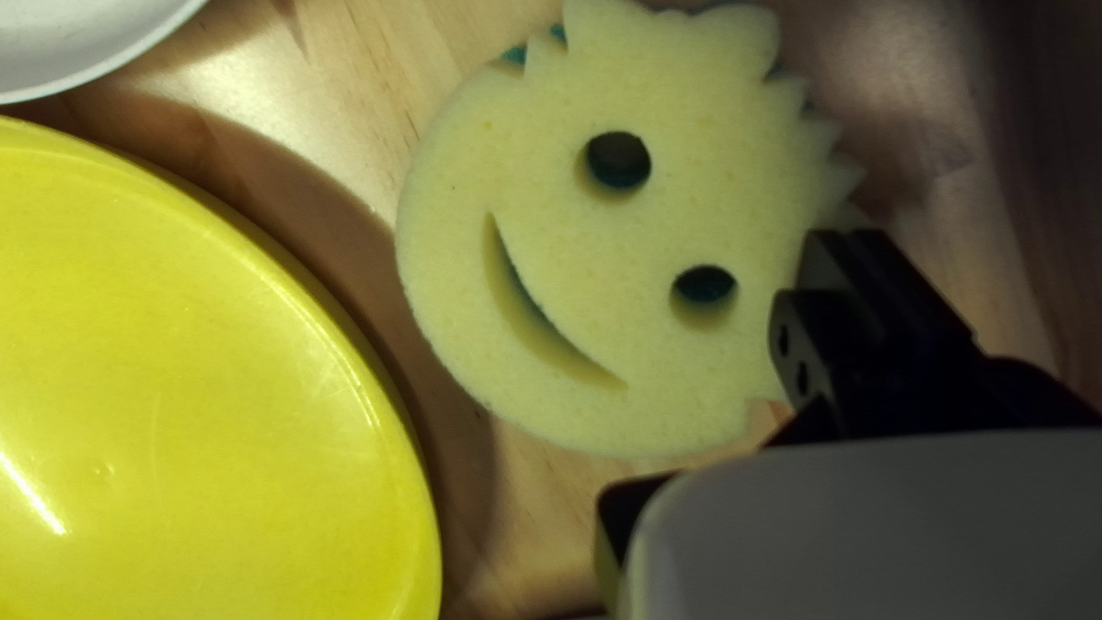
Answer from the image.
[request] What would you say the width of the smiley sponge at [626, 176] is?
[reply] 3.2 inches
[request] Tell me: the yellow plate at [158, 524] or the smiley sponge at [626, 176], which is nearer the camera?
[reply] the smiley sponge
